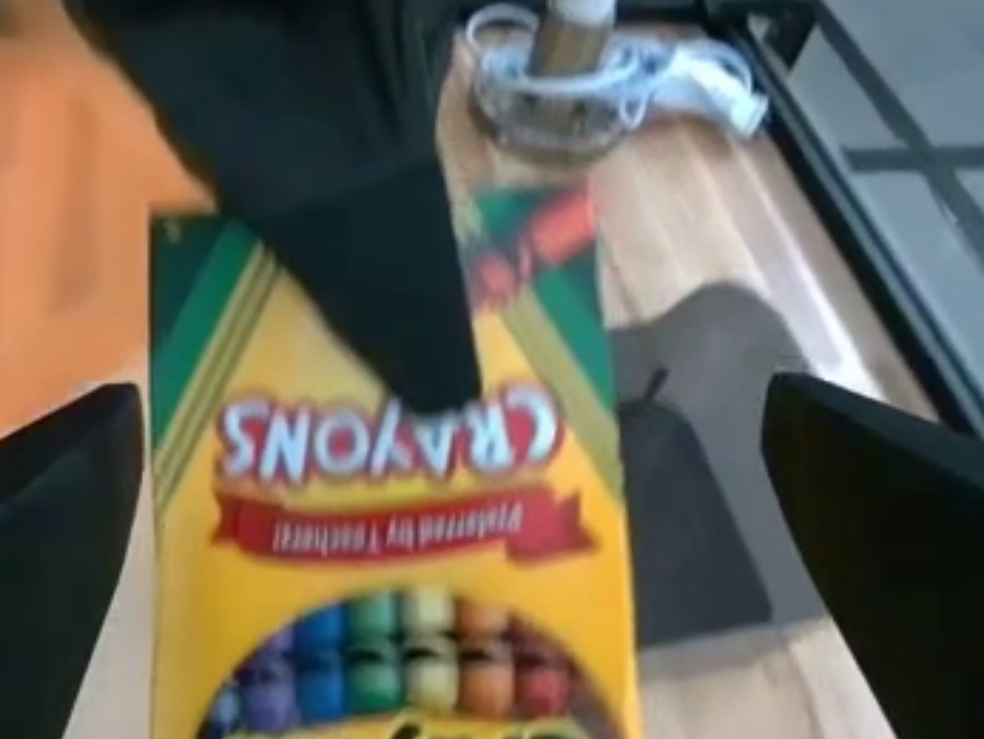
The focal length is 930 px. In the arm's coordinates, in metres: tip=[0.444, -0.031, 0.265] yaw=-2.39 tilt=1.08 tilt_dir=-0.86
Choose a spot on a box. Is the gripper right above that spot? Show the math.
Box: at (393, 535)
Going straight down, the gripper lands at: (445, 549)
Gap right in the picture ~ -0.007 m
Gap up in the picture ~ 0.003 m
Picture right, in the arm's axes = (cos(yaw), sin(yaw)) = (cos(-2.39), sin(-2.39)) = (-0.731, -0.683)
Picture up, in the arm's axes = (-sin(yaw), cos(yaw)) = (0.683, -0.731)
Move = gap right * picture right + gap up * picture up = -0.007 * (-0.731, -0.683) + 0.003 * (0.683, -0.731) = (0.007, 0.003) m
Target = tip + move = (0.444, -0.031) + (0.007, 0.003) = (0.451, -0.028) m
Length of the move = sqrt(0.007**2 + 0.003**2) = 0.008 m
Lined up (within 0.02 m)? 0.008 < 0.02, so yes
